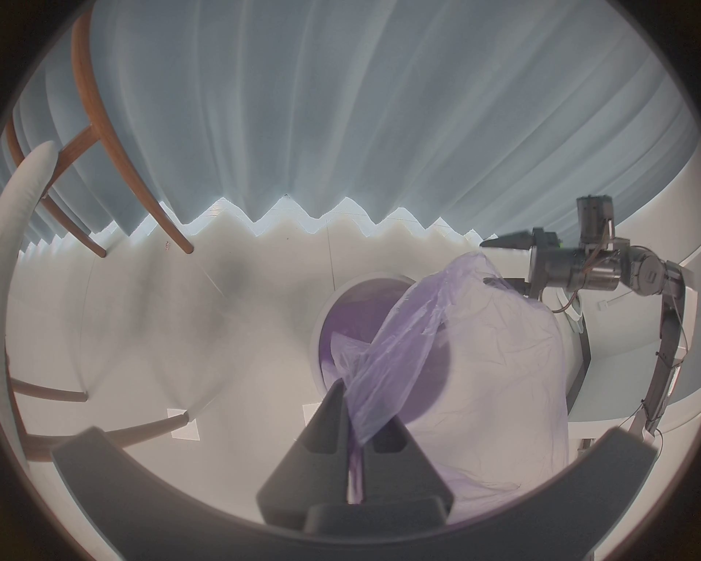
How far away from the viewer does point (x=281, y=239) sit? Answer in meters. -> 0.522 meters
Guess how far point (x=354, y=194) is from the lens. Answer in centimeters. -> 58.2 centimeters
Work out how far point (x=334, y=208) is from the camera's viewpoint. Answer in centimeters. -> 61.9 centimeters
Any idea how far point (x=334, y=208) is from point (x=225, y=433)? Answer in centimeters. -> 70.5 centimeters
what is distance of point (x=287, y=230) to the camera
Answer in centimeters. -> 53.8 centimeters
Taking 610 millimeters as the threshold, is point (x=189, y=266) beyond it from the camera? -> nope
